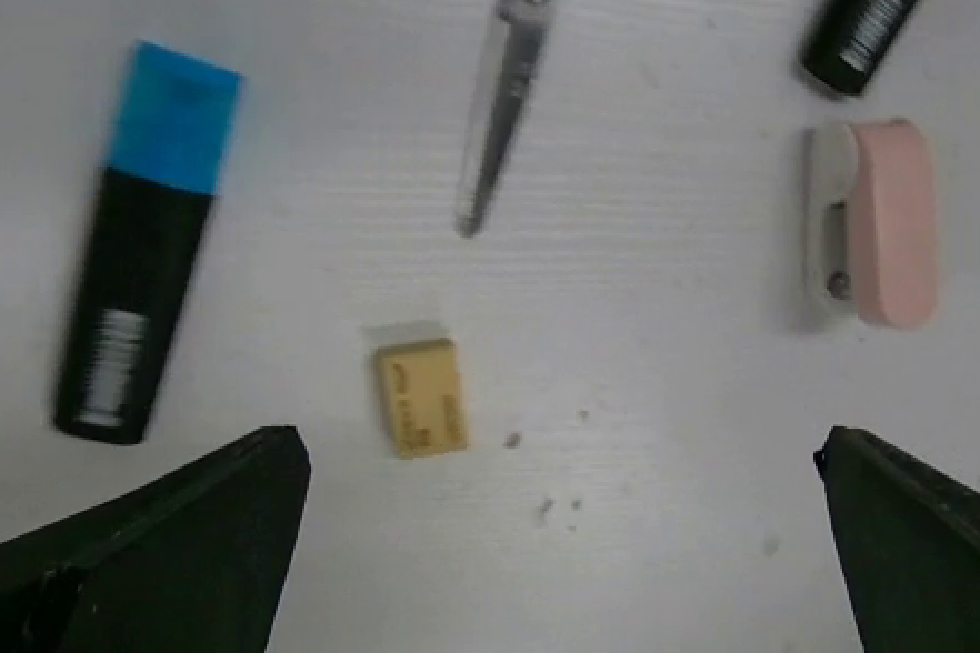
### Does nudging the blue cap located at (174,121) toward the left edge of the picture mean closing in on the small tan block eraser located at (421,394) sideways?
No

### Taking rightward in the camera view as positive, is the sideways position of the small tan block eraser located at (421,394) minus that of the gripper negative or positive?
Negative

